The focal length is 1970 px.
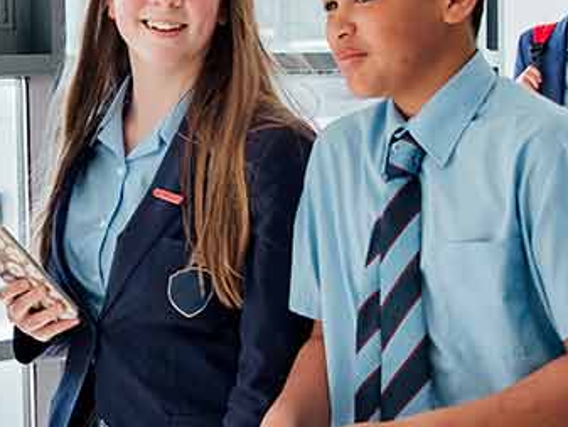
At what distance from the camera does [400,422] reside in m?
1.70

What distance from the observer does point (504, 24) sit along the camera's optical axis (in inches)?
212

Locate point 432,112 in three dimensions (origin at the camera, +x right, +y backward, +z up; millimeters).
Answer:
(138, -1872, 95)

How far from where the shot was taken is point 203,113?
2.21 metres

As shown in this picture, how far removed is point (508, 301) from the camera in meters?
1.82

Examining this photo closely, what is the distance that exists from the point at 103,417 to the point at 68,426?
0.06 meters

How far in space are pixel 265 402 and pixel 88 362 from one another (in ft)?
0.93

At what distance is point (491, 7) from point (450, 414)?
4.01 m

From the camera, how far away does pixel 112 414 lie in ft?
7.17

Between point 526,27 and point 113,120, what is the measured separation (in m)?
3.30

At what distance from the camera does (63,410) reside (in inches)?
88.4

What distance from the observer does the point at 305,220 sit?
200 centimetres

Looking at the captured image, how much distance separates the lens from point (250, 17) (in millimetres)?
2300

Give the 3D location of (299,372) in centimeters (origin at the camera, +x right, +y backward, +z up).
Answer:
(1, -199, -16)

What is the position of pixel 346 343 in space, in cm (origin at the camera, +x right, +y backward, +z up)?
(6, -196, -13)

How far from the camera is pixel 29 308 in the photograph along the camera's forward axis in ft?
7.24

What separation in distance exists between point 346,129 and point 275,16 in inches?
125

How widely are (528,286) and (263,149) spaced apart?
0.43 m
